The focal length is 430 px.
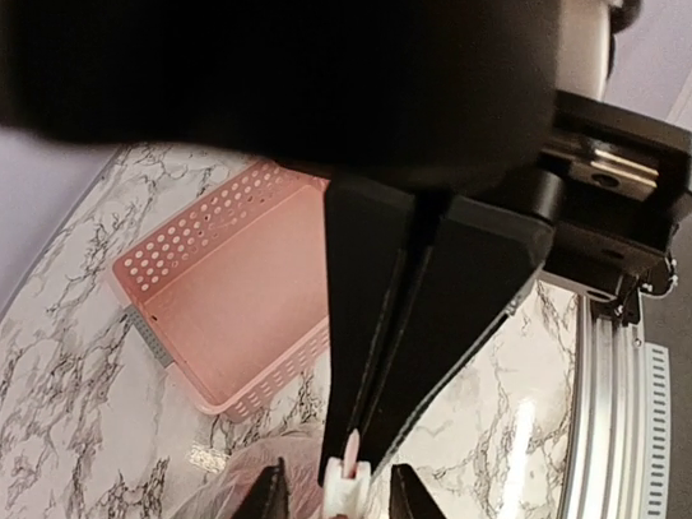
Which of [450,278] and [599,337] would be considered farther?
[599,337]

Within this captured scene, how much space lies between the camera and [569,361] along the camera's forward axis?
425mm

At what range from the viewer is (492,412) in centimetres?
39.8

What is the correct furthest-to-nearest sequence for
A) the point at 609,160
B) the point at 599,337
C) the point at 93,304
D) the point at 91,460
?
the point at 93,304, the point at 599,337, the point at 91,460, the point at 609,160

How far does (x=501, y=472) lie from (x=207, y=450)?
286 mm

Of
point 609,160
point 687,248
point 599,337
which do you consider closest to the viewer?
point 609,160

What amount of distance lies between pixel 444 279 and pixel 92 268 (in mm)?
548

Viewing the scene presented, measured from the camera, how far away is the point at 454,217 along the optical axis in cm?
7.8

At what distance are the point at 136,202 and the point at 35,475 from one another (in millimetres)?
390

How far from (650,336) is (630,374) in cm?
6.7

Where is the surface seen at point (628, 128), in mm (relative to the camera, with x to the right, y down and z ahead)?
(54, -25, 67)

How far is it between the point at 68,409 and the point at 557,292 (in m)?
0.586

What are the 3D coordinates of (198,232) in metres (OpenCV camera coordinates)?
(-0.170, -0.031, 0.476)

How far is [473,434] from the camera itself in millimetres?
386

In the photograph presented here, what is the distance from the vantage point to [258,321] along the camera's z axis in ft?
1.500

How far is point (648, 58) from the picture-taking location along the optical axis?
1.509 ft

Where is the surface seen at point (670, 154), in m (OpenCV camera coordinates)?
(0.062, -0.020, 0.064)

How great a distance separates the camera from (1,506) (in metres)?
0.317

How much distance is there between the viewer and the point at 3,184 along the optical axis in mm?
442

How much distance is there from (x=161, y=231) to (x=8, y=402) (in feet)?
0.966

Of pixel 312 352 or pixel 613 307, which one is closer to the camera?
pixel 312 352

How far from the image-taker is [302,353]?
1.271 feet
